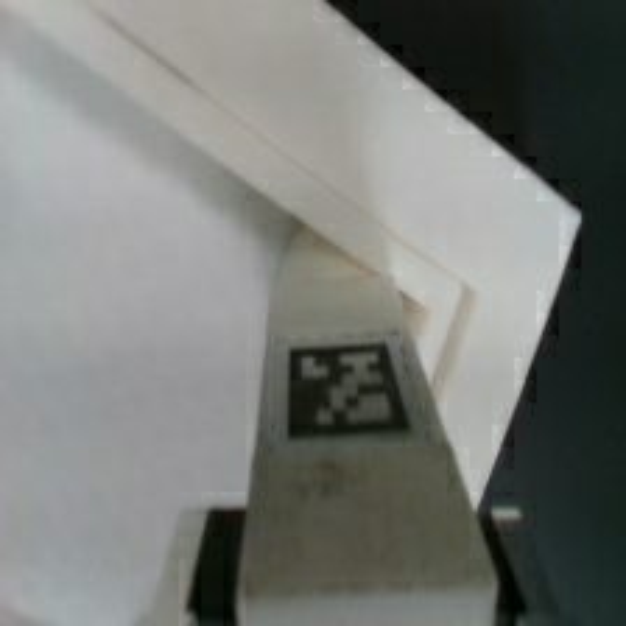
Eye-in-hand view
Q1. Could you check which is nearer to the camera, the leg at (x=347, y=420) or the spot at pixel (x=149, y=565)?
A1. The closer one is the leg at (x=347, y=420).

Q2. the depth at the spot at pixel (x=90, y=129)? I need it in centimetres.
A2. The depth is 12.3 cm.

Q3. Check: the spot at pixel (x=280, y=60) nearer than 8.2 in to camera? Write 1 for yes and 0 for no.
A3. 1

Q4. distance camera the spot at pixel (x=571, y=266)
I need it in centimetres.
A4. I'd say 14.3 cm.

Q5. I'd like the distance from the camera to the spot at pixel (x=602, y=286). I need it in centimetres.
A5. It's 14.6 cm away.

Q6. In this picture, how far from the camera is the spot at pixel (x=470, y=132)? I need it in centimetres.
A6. 10.4 cm or so.

